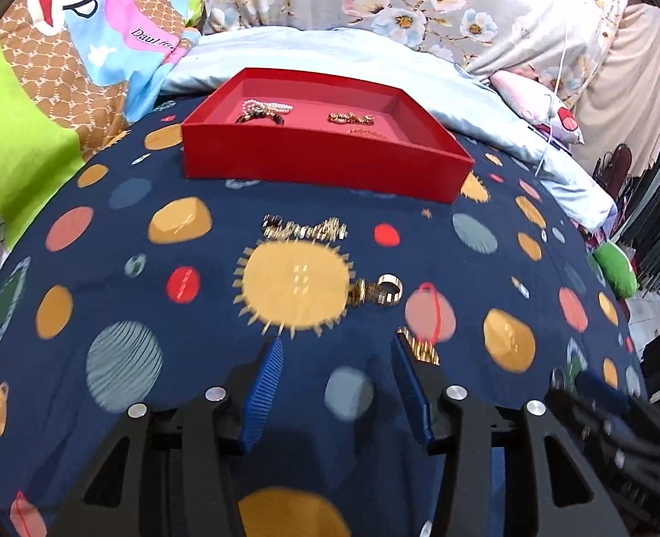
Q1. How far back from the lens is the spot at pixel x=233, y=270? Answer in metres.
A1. It's 0.154 m away.

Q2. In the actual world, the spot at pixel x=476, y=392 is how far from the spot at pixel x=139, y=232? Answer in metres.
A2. About 0.235 m.

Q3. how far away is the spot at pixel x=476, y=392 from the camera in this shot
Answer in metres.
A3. Approximately 0.131 m.

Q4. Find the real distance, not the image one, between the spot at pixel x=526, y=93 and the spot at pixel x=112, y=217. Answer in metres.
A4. Looks like 1.247 m.

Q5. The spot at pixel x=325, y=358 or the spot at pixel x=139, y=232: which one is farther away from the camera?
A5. Looks like the spot at pixel x=139, y=232.

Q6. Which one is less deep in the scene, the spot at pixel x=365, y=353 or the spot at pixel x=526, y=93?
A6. The spot at pixel x=365, y=353 is nearer the lens.

